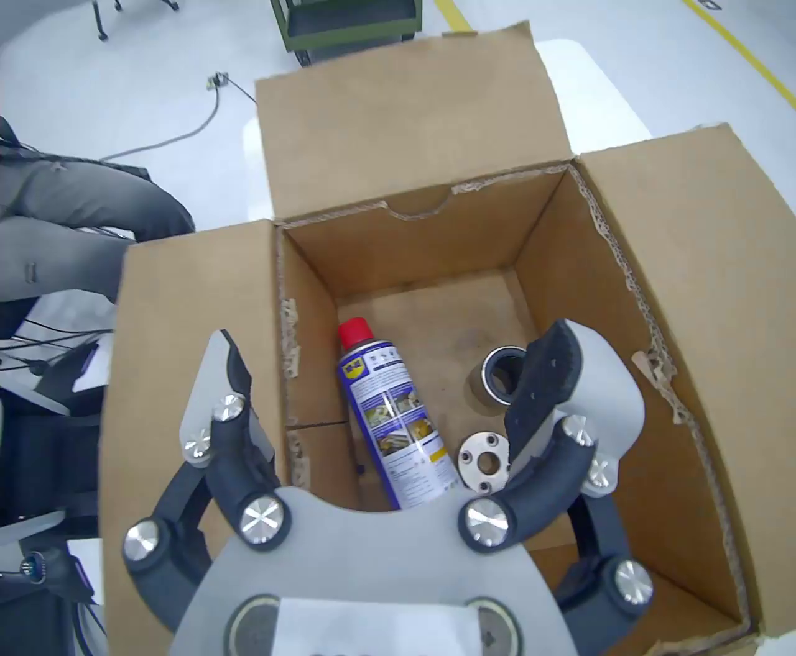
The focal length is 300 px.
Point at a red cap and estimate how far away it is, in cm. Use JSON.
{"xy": [356, 332], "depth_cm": 30.4}
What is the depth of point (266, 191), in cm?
43.3
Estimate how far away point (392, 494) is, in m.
0.248
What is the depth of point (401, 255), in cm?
29.6
